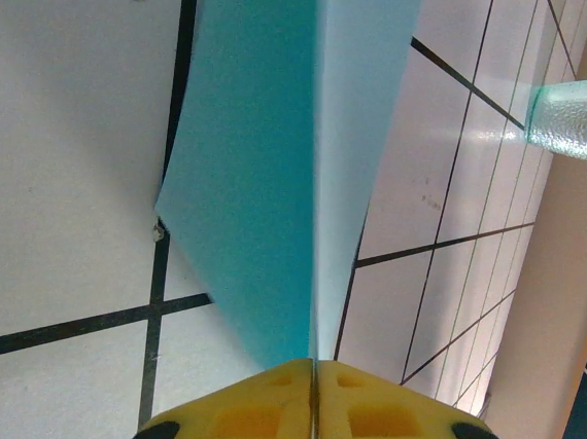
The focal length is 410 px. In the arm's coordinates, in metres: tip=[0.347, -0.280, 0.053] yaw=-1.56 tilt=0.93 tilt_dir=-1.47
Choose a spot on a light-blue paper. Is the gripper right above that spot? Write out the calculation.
Light-blue paper: pixel (297, 64)
Where the gripper would land: (195, 315)
Offset right in the picture ≈ 0.043 m
Offset up in the picture ≈ 0.068 m
Picture right, in the arm's axes = (cos(yaw), sin(yaw)) = (cos(-1.56), sin(-1.56)) = (0.011, -1.000)
Picture up, in the arm's axes = (-sin(yaw), cos(yaw)) = (1.000, 0.011)
Move = offset right × picture right + offset up × picture up = 0.043 × (0.011, -1.000) + 0.068 × (1.000, 0.011) = (0.068, -0.042) m
Goal = tip + move = (0.347, -0.280) + (0.068, -0.042) = (0.415, -0.322) m
Distance to move = √(0.068² + (-0.042)²) = 0.080 m
Lined up (within 0.02 m)? 0.080 ≥ 0.02, so no
